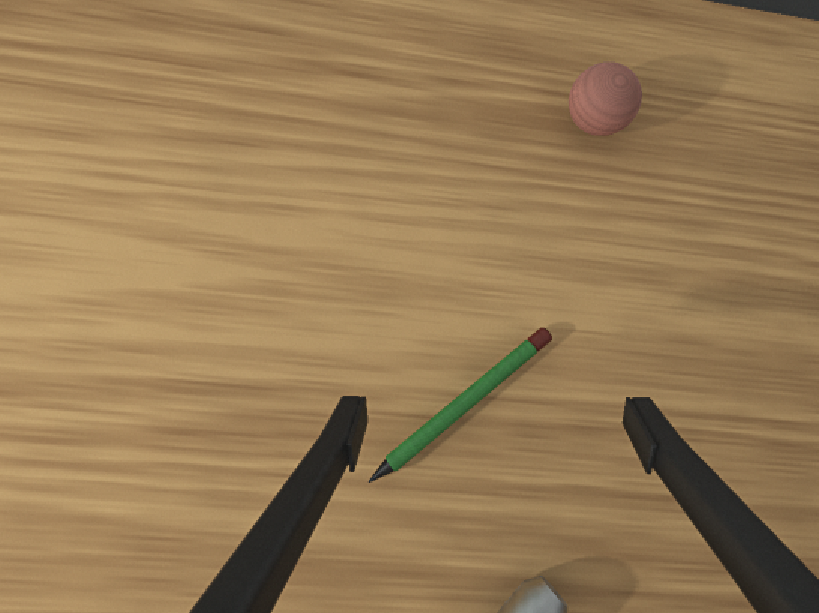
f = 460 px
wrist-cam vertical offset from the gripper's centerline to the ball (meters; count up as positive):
0.084
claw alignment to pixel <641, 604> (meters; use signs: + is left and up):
[-0.072, -0.127]
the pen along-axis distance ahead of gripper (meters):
0.057
